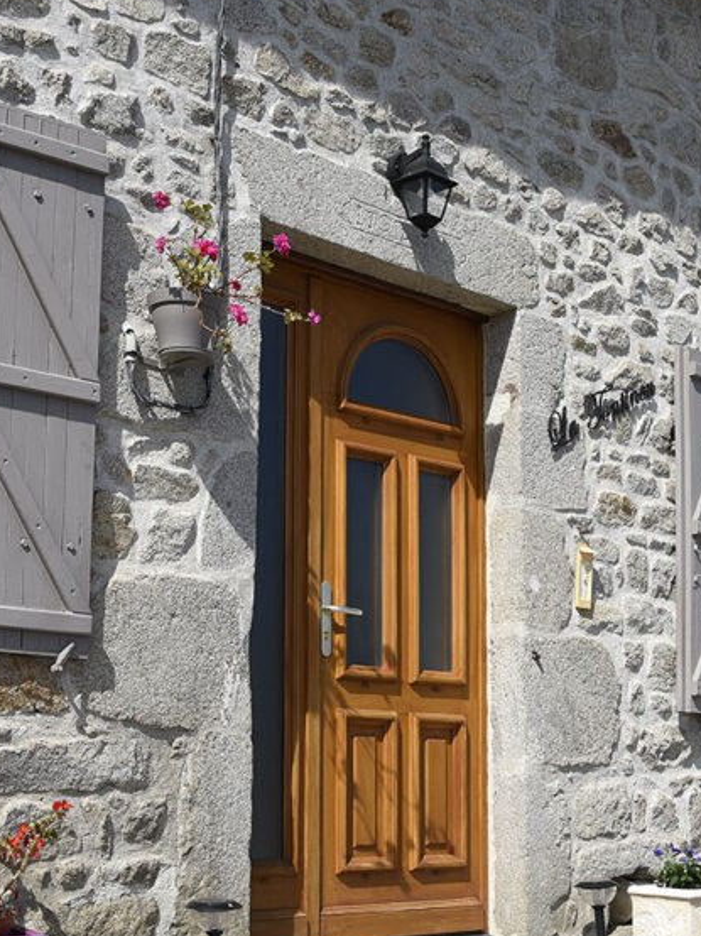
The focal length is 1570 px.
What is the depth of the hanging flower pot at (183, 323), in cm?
437.9
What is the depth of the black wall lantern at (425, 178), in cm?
519.1
